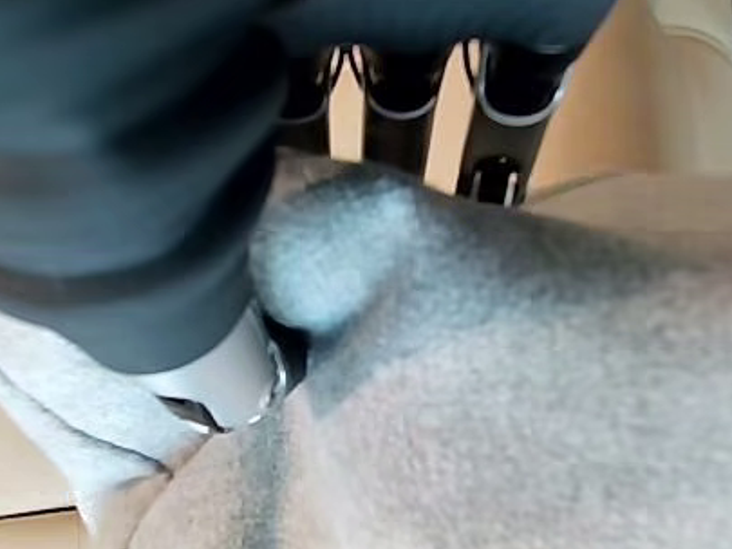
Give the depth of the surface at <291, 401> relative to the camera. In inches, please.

4.5 in

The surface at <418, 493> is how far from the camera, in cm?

10.6 cm

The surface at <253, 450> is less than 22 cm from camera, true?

Yep

